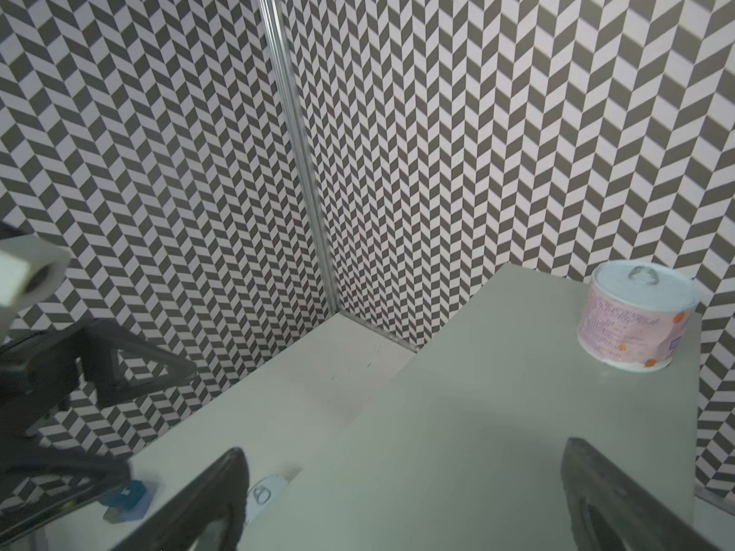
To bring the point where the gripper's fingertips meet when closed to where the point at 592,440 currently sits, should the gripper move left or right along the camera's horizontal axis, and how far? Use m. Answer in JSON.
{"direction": "right", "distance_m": 0.151}

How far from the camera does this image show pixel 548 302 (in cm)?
32.7

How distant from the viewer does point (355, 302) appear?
940 mm

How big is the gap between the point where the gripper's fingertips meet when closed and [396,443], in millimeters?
147

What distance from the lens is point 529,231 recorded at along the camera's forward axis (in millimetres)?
479

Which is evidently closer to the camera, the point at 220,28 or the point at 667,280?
the point at 667,280

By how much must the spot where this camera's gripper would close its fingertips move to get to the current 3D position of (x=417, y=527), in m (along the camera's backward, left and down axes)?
(-0.085, -0.024, 0.088)

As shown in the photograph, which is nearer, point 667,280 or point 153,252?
point 667,280

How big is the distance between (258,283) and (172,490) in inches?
17.12

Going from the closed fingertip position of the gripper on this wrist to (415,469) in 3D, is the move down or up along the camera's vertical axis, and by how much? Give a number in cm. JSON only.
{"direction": "down", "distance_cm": 7.2}

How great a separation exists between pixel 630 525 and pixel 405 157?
1.993ft

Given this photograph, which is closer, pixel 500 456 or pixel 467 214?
pixel 500 456

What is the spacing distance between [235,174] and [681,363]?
2.575 feet

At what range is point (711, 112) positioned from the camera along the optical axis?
30.1 centimetres

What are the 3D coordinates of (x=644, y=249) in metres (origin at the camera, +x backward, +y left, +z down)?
(-0.383, -0.367, -0.033)

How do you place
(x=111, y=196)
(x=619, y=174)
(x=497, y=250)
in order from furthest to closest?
(x=111, y=196) → (x=497, y=250) → (x=619, y=174)

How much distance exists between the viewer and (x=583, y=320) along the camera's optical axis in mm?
270

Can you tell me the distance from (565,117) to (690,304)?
284 millimetres

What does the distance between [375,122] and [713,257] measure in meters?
0.555

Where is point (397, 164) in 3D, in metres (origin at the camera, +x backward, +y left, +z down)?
(-0.623, -0.064, -0.208)

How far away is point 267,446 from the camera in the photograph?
2.062ft

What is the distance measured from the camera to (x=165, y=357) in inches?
10.21

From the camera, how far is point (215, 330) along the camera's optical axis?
0.774 m

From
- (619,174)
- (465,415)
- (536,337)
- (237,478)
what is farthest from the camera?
(619,174)

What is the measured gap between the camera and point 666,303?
21.3 cm

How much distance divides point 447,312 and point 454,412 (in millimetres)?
453

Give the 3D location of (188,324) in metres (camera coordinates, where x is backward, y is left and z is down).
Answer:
(-0.727, 0.406, 0.109)
